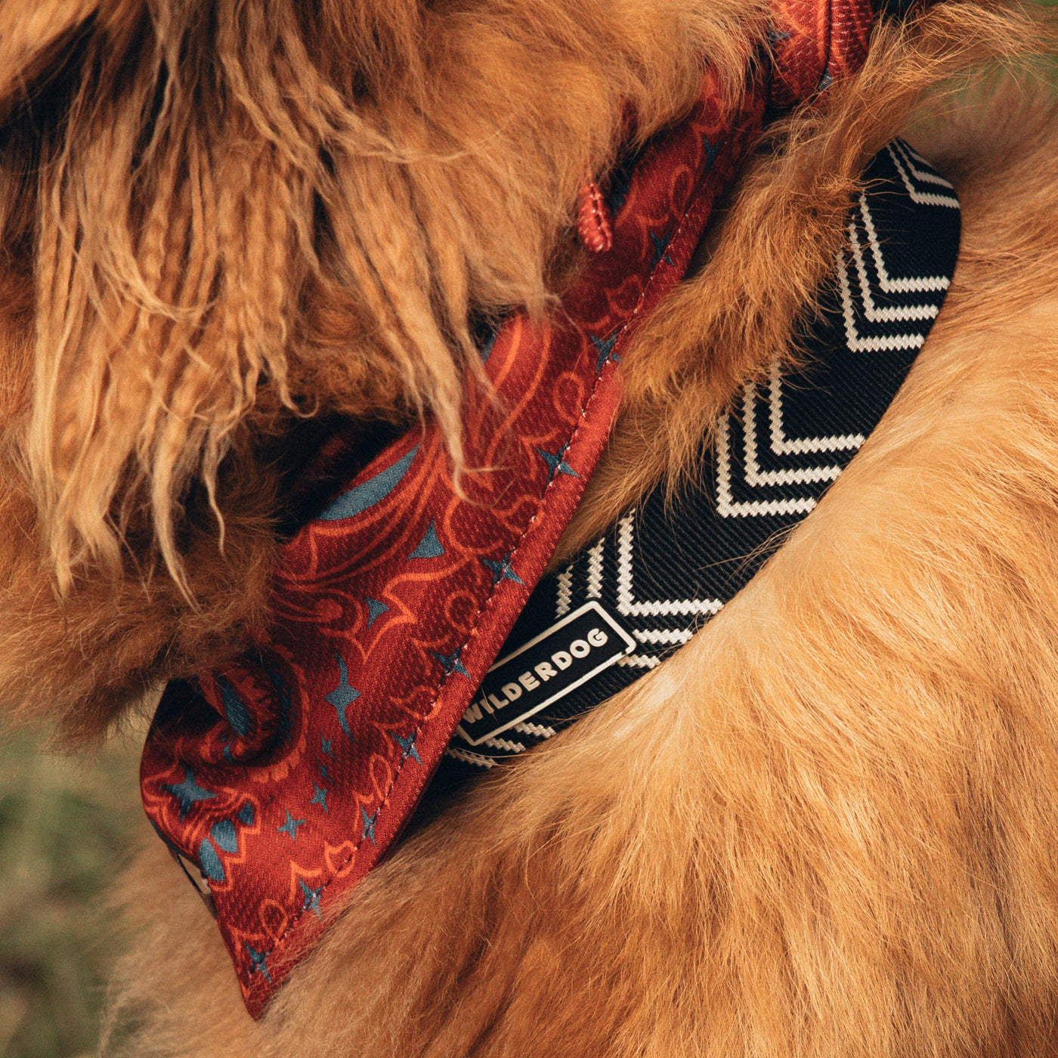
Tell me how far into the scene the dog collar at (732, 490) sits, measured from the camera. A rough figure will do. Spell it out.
Twenty-five centimetres
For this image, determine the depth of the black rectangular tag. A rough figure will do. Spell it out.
Twenty-six centimetres
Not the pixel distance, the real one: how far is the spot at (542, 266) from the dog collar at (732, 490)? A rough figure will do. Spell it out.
Five centimetres
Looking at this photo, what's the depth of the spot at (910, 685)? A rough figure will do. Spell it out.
Twenty-four centimetres
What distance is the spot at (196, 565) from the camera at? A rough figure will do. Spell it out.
Twenty-five centimetres
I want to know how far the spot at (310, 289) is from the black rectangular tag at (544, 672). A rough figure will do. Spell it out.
Eight centimetres
